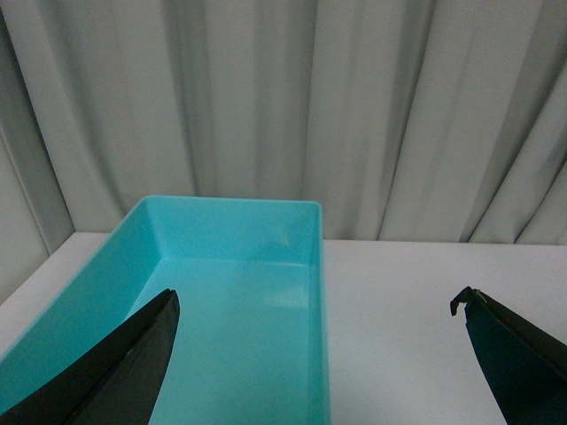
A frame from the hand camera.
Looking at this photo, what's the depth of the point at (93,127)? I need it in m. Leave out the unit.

0.473

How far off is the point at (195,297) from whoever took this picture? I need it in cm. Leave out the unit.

45.0

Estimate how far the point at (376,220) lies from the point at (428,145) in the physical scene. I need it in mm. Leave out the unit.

137

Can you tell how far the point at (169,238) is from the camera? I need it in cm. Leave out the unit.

49.8

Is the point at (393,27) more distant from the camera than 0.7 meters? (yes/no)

no

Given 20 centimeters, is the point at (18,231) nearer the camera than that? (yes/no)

no

